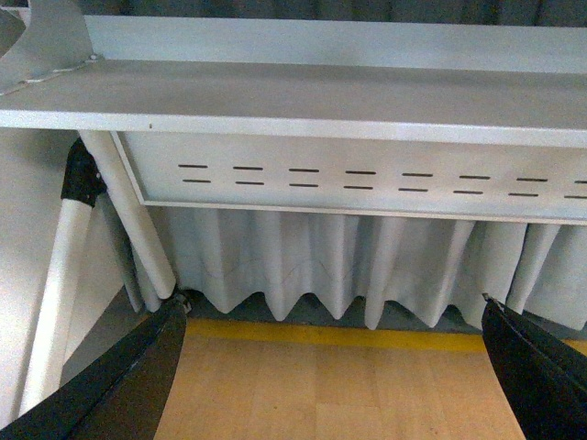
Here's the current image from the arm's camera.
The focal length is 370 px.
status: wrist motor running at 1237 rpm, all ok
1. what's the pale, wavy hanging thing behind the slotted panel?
looks like a curtain
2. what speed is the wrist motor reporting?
the wrist motor is reporting 1237 rpm.
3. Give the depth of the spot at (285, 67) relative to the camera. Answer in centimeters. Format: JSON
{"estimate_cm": 54.2}
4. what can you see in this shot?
a white shelf-like surface, a slotted panel, white poles, pale hanging fabric, a tan floor with a yellow strip, black gripper fingers
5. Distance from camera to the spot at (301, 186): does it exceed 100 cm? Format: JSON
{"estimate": false}
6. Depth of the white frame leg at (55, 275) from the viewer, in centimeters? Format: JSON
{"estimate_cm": 50.3}
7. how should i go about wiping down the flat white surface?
wipe it gently with a soft cloth and keep the gripper clear of its front edge.
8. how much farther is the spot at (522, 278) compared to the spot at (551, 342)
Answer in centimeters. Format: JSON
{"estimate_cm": 61.2}
